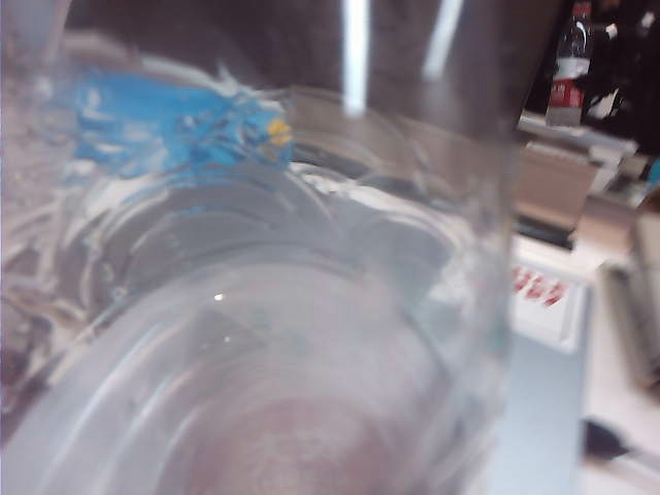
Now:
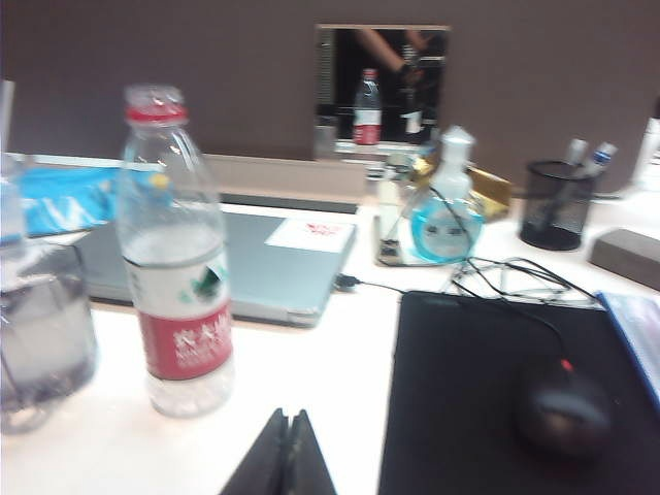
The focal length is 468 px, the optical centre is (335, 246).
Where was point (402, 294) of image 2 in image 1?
out of view
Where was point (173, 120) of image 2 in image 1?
out of view
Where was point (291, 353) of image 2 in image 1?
out of view
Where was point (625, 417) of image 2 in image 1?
out of view
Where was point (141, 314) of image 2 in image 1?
out of view
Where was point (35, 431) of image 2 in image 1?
out of view
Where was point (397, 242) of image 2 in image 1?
out of view
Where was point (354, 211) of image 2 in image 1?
[568, 245]
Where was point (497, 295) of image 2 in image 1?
out of view
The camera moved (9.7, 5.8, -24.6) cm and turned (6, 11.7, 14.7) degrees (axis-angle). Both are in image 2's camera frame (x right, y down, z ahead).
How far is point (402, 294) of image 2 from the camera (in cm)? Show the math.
Match in image 1: out of view, so can't triangulate
Estimated depth ~ 49.5 cm
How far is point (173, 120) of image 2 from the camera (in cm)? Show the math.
Match in image 1: out of view, so can't triangulate
Estimated depth ~ 26.8 cm
